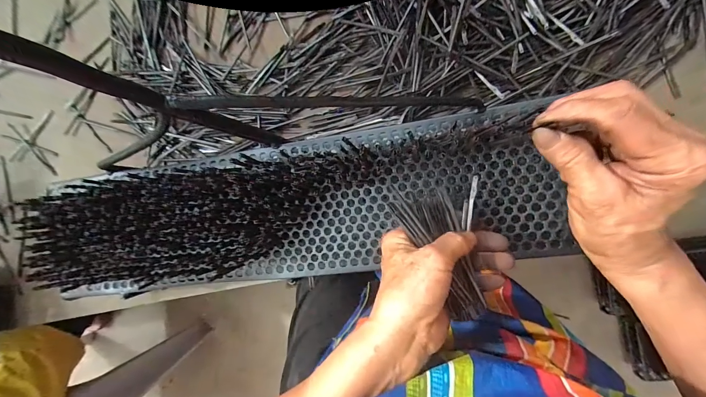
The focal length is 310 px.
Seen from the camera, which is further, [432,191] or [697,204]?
[697,204]

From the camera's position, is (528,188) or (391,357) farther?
(528,188)

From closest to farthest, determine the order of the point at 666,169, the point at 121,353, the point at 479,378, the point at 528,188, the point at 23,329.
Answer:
the point at 666,169 → the point at 479,378 → the point at 528,188 → the point at 23,329 → the point at 121,353

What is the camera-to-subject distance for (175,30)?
42.6 cm

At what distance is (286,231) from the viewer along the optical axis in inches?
13.22

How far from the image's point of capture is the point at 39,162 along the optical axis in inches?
18.68

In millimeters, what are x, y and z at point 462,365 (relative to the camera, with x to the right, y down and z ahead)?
(84, 128, 240)

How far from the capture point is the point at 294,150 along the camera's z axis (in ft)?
1.08

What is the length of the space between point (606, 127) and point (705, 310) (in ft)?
0.45

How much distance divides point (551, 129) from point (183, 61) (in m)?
0.44

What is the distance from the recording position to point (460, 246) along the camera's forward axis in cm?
24.6

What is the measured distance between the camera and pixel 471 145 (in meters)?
0.30

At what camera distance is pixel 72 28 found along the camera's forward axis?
0.45 metres

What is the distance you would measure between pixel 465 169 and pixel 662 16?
0.912ft

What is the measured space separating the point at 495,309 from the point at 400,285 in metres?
0.23

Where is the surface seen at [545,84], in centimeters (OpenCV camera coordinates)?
(21.9, -12.9, 35.7)

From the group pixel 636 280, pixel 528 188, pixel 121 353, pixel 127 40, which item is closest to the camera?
pixel 636 280

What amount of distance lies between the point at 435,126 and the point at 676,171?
0.17m

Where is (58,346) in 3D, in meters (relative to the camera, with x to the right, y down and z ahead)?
(-0.590, 0.297, 0.627)

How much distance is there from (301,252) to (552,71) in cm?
34.7

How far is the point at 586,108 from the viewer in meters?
0.18

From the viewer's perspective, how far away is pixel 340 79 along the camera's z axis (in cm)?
39.7
